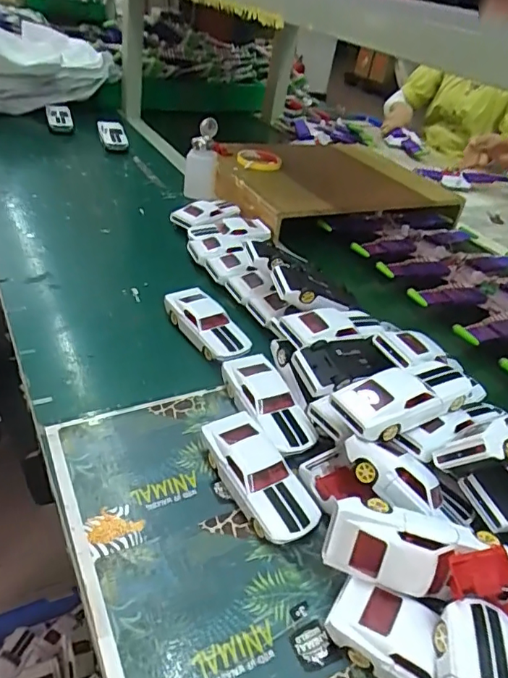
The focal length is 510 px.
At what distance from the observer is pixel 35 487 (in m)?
1.248

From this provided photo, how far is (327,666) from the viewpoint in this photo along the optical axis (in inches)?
13.72

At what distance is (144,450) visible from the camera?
1.559 feet

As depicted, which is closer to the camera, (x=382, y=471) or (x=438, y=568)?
(x=438, y=568)

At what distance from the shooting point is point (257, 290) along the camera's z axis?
67.6cm

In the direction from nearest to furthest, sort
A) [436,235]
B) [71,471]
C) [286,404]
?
[71,471]
[286,404]
[436,235]

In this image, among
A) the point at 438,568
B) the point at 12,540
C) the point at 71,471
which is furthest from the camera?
the point at 12,540

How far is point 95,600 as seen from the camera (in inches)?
14.30

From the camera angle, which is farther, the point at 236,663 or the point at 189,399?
the point at 189,399

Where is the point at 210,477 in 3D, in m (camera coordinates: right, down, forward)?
(-0.039, 0.125, 0.461)

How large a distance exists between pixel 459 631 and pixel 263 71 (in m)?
1.583

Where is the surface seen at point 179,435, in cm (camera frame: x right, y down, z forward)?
(-7.3, 9.4, 49.6)

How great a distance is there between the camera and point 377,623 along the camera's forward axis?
0.349 m

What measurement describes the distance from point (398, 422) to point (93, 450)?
0.273 metres

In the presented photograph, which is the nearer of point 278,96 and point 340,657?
point 340,657

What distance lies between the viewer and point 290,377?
1.793 feet

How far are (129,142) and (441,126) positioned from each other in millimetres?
1072

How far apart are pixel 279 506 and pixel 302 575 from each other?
2.13 inches

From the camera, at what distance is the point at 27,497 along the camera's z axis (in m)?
1.242

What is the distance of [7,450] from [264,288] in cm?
94.1

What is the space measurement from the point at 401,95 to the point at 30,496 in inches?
64.54

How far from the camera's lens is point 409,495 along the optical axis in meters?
0.395

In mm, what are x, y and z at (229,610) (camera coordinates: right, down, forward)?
(-18, 195, 369)
